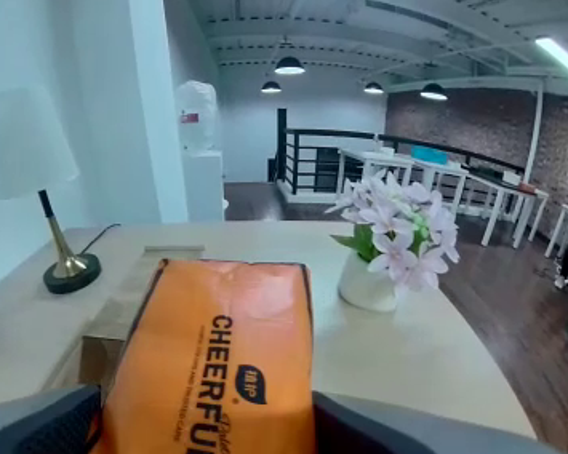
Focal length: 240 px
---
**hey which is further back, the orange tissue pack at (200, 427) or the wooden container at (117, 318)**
The wooden container

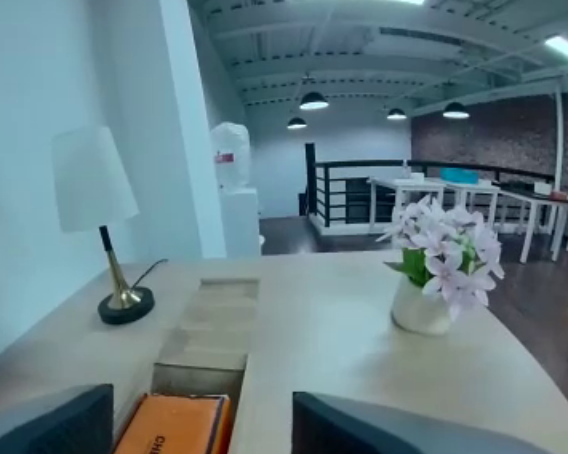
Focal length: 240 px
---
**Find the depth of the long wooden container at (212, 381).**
Approximately 21.4 cm

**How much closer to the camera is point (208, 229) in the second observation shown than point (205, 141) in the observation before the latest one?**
34.5 cm

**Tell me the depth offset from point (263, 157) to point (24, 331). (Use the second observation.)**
Approximately -482.5 cm

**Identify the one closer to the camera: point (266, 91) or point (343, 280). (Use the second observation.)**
Point (343, 280)

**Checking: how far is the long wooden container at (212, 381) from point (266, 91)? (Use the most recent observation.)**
Approximately 540.4 cm

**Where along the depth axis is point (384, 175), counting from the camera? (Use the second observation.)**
Approximately 474.0 cm

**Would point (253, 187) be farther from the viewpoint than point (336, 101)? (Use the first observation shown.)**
No

